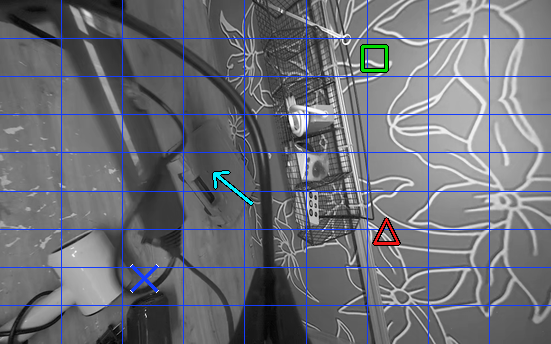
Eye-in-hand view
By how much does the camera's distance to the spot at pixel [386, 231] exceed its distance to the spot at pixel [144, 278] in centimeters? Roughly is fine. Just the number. 10
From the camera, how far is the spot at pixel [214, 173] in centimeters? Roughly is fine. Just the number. 56
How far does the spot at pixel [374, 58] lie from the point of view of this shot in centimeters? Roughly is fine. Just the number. 48
